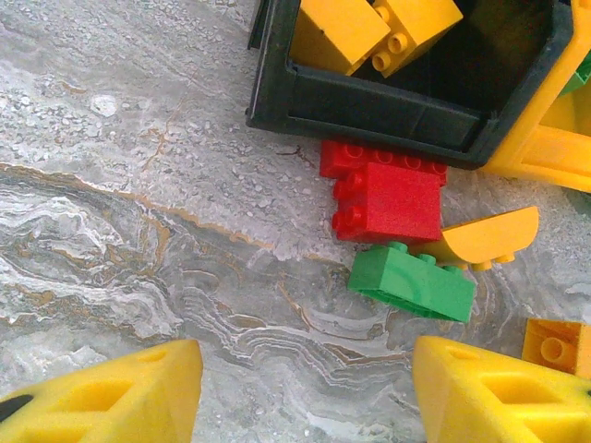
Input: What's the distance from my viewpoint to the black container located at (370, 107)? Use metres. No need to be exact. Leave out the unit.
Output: 0.16
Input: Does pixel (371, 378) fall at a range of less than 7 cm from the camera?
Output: Nope
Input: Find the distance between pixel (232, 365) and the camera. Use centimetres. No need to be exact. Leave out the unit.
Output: 16
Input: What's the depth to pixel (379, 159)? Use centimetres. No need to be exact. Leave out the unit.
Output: 17
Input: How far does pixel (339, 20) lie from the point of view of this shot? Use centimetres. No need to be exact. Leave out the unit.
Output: 16
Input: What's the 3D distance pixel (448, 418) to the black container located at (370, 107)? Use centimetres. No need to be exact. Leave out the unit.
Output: 12
